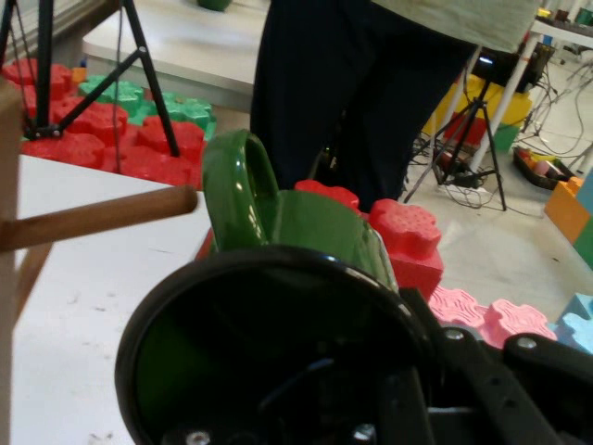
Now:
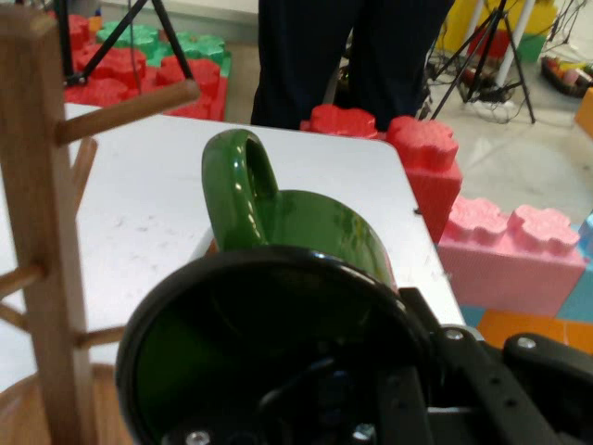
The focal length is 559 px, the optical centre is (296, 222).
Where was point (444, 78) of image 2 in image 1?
[420, 159]
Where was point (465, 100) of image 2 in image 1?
[440, 183]
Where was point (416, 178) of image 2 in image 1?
[397, 264]
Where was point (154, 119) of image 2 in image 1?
[129, 181]
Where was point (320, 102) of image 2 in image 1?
[304, 177]
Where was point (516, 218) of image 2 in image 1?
[493, 312]
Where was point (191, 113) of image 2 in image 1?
[169, 177]
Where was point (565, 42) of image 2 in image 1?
[536, 134]
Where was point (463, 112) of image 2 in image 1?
[437, 194]
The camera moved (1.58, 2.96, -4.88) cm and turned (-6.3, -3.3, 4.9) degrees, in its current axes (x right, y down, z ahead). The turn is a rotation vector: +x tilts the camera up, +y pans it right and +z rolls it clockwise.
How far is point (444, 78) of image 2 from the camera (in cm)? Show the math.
Match in image 1: (420, 159)
Lens distortion: small
Corrected for the turn = (420, 159) rotated by (6.3, 3.3, -4.9) degrees = (448, 82)
Shift in x = 448 - 444 = 4 px, too small to triangulate
Depth ≈ 284.2 cm
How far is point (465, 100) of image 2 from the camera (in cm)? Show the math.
Match in image 1: (440, 183)
Lens distortion: small
Corrected for the turn = (440, 183) rotated by (6.3, 3.3, -4.9) degrees = (471, 105)
Shift in x = 471 - 465 = 6 px, too small to triangulate
Depth ≈ 256.6 cm
